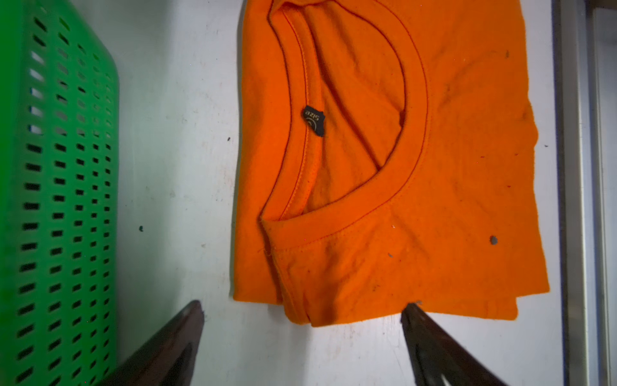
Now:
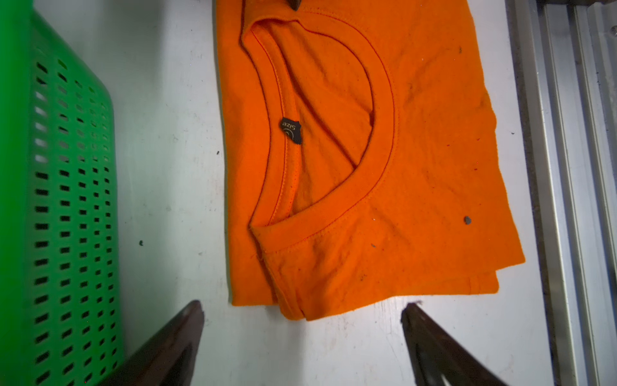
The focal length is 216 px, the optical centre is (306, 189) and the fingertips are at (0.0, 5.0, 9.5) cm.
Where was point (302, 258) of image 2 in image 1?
[313, 259]
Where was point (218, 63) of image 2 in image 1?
[241, 36]
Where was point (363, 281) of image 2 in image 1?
[376, 291]
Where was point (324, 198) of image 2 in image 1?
[342, 199]
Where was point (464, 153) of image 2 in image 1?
[499, 168]
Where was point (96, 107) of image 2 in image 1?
[100, 77]
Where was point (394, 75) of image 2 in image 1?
[431, 73]
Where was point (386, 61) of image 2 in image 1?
[424, 58]
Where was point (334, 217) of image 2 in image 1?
[351, 220]
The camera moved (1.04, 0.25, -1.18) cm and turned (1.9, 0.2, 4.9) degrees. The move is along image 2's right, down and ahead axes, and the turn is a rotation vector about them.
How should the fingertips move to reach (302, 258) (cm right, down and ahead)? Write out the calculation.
Same point in image 1: (313, 259)
Lens distortion: small
Corrected for the turn = (313, 259) rotated by (-1.9, -0.2, -4.9) degrees = (319, 266)
Parallax in x = 319 - 302 = 17 px
Pixels from centre = 319 - 306 = 13 px
Depth = (focal length * move right - pixels from centre * move ahead) / parallax = (216 * 1.04 - 13 * (-1.18)) / 17 = (224.64 - (-15.34)) / 17 = 239.98 / 17 = 14.1 cm
Right of the camera ≈ -0.2 cm
Down from the camera ≈ 4.2 cm
From the fingertips = (right, down, depth) - fingertips = (-0.2, 4.2, 14.1) - (0.0, 5.0, 9.5) = (-0.2, -0.8, 4.6) cm
Would the fingertips close on that exact spot? no
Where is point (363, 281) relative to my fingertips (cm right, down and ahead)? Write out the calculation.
Same point in image 1: (376, 291)
Lens distortion: small
Corrected for the turn = (376, 291) rotated by (-1.9, -0.2, -4.9) degrees = (385, 293)
Parallax in x = 385 - 363 = 22 px
Pixels from centre = 385 - 306 = 79 px
Depth = (focal length * move right - pixels from centre * move ahead) / parallax = (216 * 1.04 - 79 * (-1.18)) / 22 = (224.64 - (-93.22)) / 22 = 317.86 / 22 = 14.4 cm
Right of the camera ≈ 3.9 cm
Down from the camera ≈ 5.8 cm
From the fingertips = (right, down, depth) - fingertips = (3.9, 5.8, 14.4) - (0.0, 5.0, 9.5) = (3.9, 0.8, 4.9) cm
Would the fingertips close on that exact spot? no
